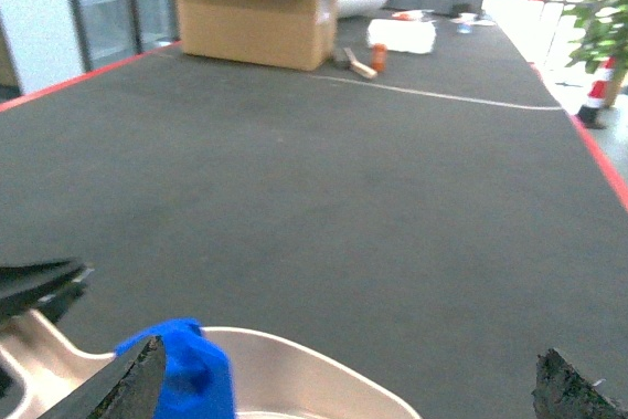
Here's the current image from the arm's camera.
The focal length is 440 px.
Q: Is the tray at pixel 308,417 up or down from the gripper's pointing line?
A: Down
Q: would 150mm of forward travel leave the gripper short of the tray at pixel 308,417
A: Nope
